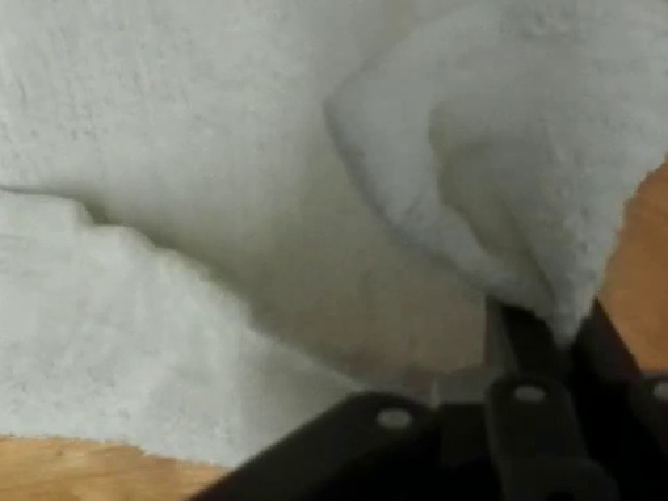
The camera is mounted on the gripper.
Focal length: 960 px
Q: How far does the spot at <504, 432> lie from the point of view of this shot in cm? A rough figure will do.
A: 12
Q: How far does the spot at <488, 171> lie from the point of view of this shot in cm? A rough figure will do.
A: 17
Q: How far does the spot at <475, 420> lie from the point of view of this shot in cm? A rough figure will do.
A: 13
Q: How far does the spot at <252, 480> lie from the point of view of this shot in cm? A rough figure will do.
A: 11
